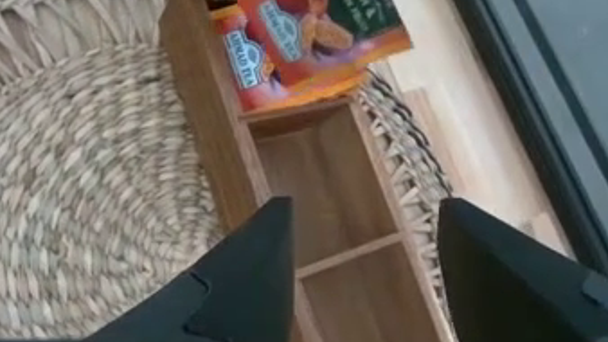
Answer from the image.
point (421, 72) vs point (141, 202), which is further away point (421, 72)
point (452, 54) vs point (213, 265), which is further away point (452, 54)
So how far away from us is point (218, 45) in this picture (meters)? 0.295
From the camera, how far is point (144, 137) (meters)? 0.311
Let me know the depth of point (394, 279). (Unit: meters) 0.312
